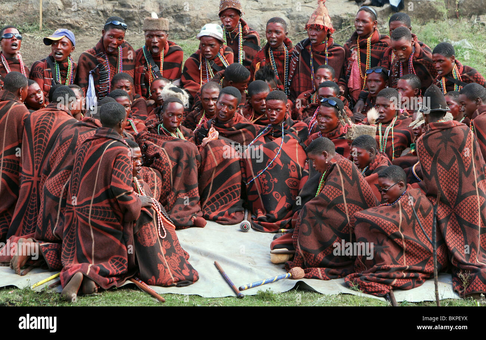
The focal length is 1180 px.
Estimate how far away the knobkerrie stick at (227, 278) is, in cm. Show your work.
Opposite edges: (214, 261), (242, 297)
Real size ≈ 41.5 cm
Size in the image = √((242 - 214)² + (297 - 261)²) = 46 px
Distance = focal length × real size / size in the image = 1180 × 41.5 / 46 = 1064.6 cm
